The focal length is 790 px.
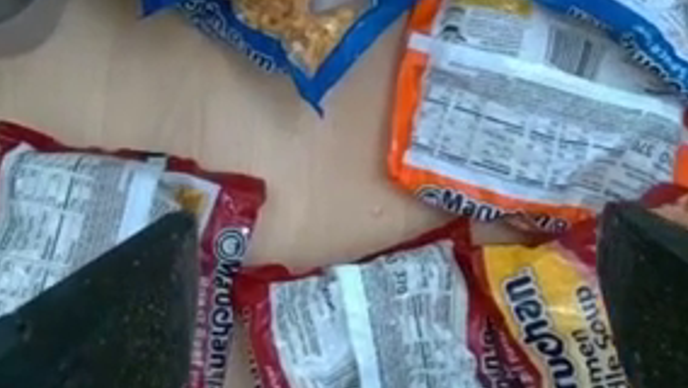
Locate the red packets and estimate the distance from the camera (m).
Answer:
[47,224], 0.305 m

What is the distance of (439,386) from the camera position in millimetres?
328

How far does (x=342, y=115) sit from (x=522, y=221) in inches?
3.86

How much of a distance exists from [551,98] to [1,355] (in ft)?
1.06

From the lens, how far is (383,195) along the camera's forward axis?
373 millimetres

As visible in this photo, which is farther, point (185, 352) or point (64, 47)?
point (64, 47)

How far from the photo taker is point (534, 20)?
36.6 cm

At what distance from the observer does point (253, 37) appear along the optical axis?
1.111 feet

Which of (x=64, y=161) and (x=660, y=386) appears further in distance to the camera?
(x=64, y=161)

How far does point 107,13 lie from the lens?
34.9 centimetres

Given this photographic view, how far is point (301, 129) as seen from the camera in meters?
0.37

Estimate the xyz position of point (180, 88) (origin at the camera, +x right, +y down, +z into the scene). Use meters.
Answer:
(-0.075, -0.049, 0.355)

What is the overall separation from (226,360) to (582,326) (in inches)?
5.90

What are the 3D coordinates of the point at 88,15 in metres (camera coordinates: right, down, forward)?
(-0.117, -0.081, 0.347)

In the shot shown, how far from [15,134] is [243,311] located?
12.2 centimetres

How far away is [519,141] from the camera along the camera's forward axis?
14.10 inches

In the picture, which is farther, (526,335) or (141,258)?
(526,335)

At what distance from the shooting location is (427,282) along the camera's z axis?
34.2cm
